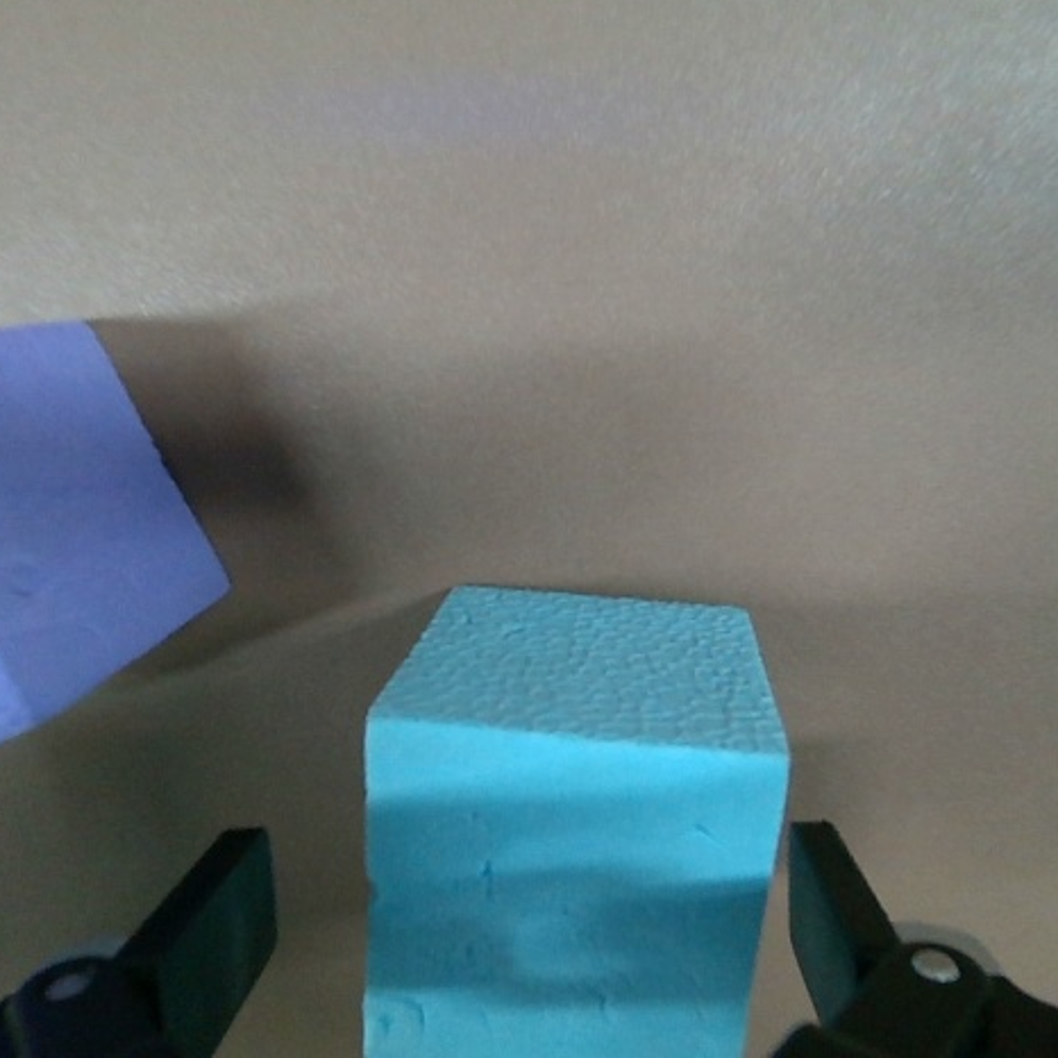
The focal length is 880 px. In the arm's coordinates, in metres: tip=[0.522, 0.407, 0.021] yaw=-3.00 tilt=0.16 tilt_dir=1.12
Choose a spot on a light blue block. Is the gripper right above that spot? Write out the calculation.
Light blue block: pixel (577, 752)
Where the gripper would land: (533, 836)
Error right in the picture ≈ 0.012 m
Error up in the picture ≈ 0.038 m
Picture right, in the arm's axes = (cos(yaw), sin(yaw)) = (cos(-3.00), sin(-3.00)) = (-0.990, -0.141)
Picture up, in the arm's axes = (-sin(yaw), cos(yaw)) = (0.141, -0.990)
Move = error right × picture right + error up × picture up = 0.012 × (-0.990, -0.141) + 0.038 × (0.141, -0.990) = (-0.007, -0.039) m
New position = tip + move = (0.522, 0.407) + (-0.007, -0.039) = (0.515, 0.368) m
Length of the move = √((-0.007)² + (-0.039)²) = 0.040 m
Lined up (within 0.02 m)? 0.040 ≥ 0.02, so no
